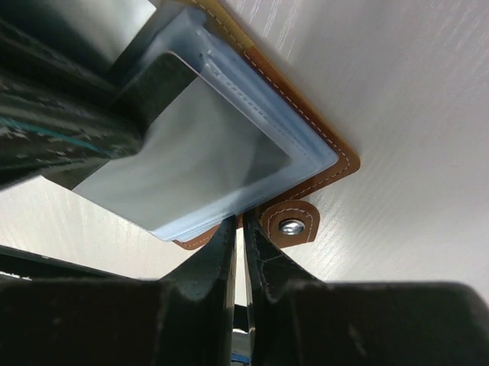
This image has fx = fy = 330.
How far are the gripper fingertips from the brown card holder located at column 281, row 207? about 2.8 centimeters
